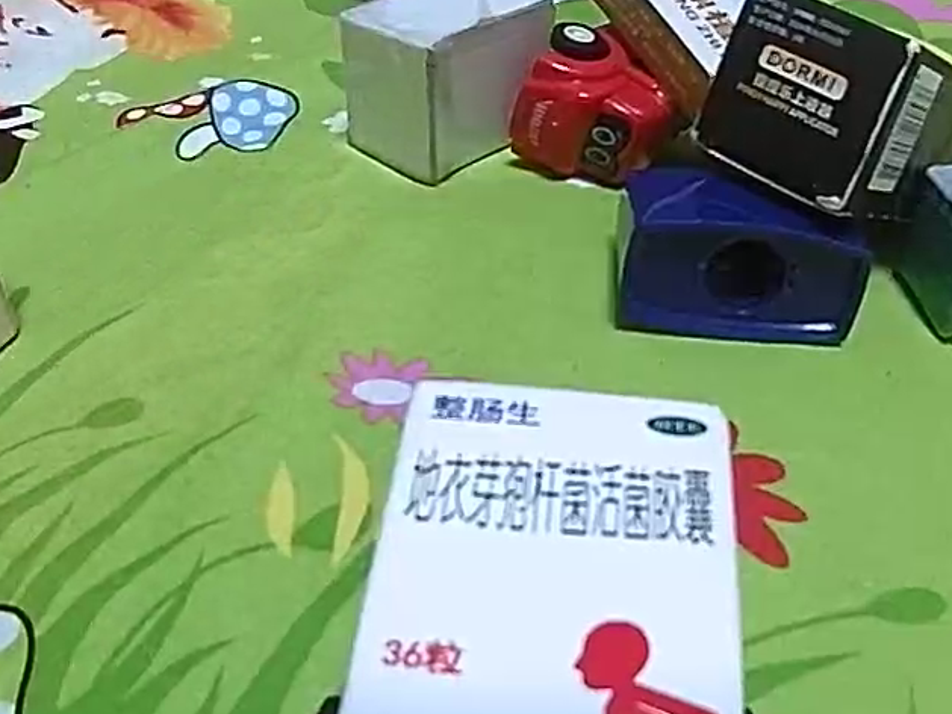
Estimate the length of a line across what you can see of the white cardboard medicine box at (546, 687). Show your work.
Physical size ≈ 4.0 cm
Edge pixels: (347, 669), (745, 706)
Size in the image = √((745 − 347)² + (706 − 669)²) = 400 px
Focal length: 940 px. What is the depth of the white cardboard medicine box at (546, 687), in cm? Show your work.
Distance = focal length × physical size ÷ size in the image = 940 × 4.0 ÷ 400 = 9.4 cm
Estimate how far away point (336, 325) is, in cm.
18.6
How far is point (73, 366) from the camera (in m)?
0.177
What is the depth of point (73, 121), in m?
0.248
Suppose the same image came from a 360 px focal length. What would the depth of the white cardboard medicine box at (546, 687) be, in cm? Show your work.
Distance = focal length × physical size ÷ size in the image = 360 × 4.0 ÷ 400 = 3.6 cm
